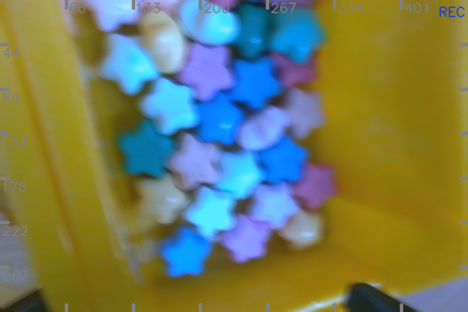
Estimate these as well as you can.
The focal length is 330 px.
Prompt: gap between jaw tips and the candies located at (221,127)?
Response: Approximately 2.9 inches

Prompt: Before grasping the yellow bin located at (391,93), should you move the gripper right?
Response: Yes

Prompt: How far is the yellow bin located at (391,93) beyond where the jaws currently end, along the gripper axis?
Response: Approximately 2.1 inches

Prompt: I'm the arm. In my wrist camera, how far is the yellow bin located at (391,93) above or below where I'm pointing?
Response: 2.0 inches up

